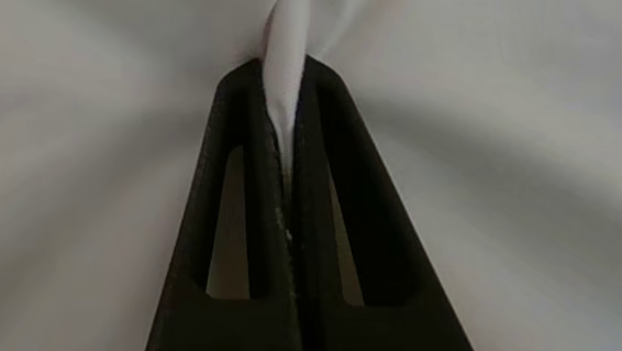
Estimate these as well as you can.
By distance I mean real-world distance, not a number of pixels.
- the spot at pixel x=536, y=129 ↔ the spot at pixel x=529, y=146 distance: 0.4 centimetres
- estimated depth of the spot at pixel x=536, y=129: 13.9 centimetres
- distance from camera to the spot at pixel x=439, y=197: 13.7 centimetres
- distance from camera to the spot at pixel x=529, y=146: 13.8 centimetres
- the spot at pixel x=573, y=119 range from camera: 14.1 centimetres
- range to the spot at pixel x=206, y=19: 13.6 centimetres
